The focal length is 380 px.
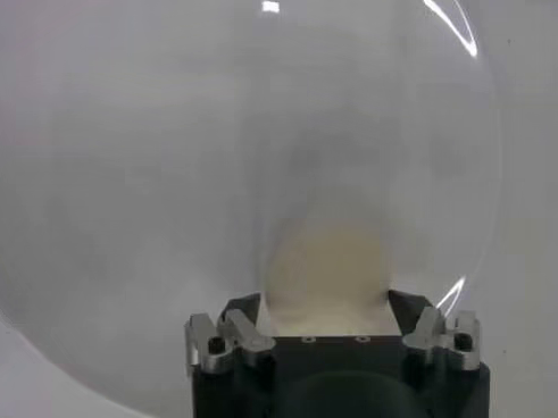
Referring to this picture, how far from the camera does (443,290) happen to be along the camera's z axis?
0.272m

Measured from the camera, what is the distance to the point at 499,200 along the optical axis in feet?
0.923

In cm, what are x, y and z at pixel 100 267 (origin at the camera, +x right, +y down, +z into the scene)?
(-9.8, 3.2, 21.3)

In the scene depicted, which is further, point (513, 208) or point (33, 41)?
point (513, 208)

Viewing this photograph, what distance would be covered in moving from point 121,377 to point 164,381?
2.4 centimetres

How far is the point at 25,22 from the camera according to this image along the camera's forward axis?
0.191m

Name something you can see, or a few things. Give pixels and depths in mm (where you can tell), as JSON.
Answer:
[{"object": "plate", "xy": [114, 170], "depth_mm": 214}, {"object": "bun", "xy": [327, 267]}]

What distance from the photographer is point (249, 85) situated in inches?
9.08

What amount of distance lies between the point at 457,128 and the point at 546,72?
0.112 m

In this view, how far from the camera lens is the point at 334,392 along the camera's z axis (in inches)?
4.94

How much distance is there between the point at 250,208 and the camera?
0.772ft

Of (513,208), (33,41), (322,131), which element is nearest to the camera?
(33,41)

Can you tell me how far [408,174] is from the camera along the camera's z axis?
0.840 ft

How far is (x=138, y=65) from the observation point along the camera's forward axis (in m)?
0.214

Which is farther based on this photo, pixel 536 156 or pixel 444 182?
pixel 536 156

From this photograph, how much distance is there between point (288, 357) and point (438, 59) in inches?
8.34

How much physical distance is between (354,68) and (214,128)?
0.099 meters

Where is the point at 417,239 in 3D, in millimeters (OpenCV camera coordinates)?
(100, 22, 263)
